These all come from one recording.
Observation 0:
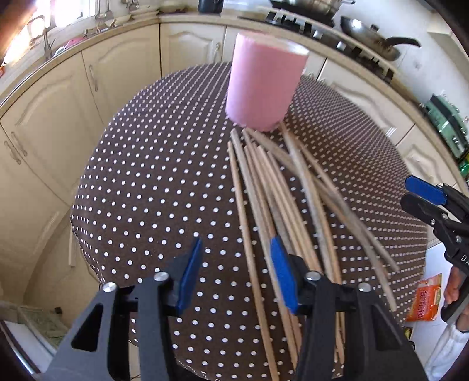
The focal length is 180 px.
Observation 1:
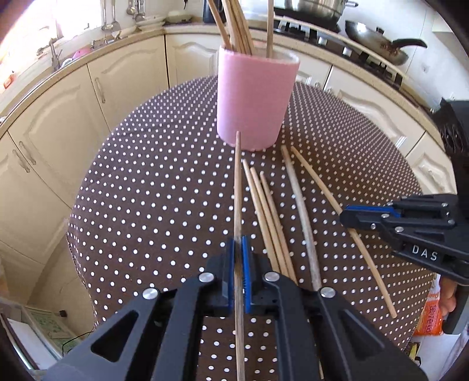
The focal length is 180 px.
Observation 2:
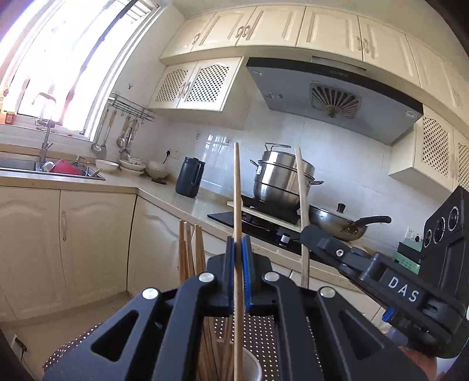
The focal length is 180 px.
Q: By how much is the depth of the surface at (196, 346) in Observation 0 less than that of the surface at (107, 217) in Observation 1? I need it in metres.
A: 0.047 m
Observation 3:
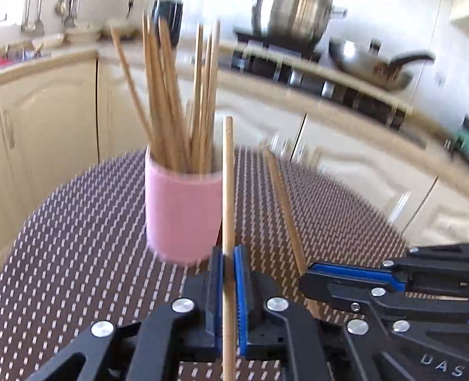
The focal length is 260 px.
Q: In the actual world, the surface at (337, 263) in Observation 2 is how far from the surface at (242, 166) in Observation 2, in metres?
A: roughly 1.207 m
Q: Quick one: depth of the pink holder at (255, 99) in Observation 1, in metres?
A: roughly 0.152 m
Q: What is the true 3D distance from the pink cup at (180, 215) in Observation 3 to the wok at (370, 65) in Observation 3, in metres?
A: roughly 0.731 m
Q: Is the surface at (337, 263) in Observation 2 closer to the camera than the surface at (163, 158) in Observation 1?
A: yes
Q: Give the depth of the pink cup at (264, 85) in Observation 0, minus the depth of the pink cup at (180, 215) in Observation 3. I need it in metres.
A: -0.071 m
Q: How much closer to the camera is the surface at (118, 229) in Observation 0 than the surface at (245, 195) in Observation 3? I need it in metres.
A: 0.256 m
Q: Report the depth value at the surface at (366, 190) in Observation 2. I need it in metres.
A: roughly 0.930 m
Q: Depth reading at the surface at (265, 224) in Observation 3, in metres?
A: roughly 0.343 m
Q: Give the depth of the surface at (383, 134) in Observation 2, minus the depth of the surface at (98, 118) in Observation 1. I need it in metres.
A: 0.175 m
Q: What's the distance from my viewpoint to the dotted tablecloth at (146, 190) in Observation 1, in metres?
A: roughly 0.166 m
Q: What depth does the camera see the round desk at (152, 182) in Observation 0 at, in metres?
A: roughly 0.158 m
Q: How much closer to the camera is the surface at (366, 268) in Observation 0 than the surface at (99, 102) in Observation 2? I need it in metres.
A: 0.757 m
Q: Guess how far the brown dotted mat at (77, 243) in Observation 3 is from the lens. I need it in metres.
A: roughly 0.245 m
